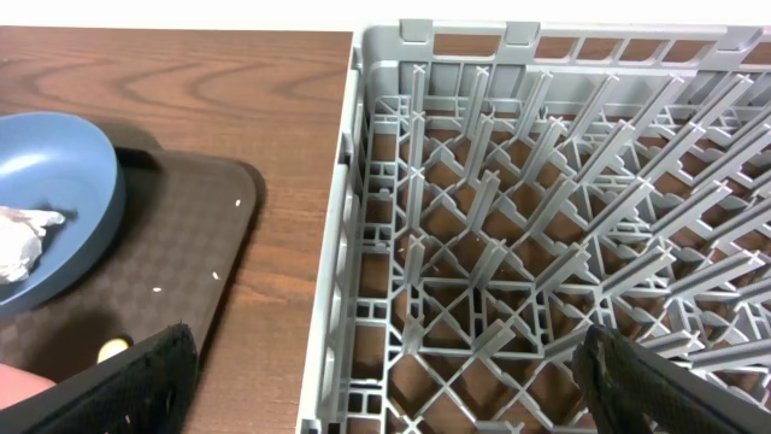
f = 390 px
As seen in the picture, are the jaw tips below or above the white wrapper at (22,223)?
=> below
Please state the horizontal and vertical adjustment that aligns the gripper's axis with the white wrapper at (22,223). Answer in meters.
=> left 0.307 meters; down 0.072 meters
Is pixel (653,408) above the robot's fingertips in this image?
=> no
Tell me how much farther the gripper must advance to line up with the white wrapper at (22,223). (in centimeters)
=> 22.2 centimeters
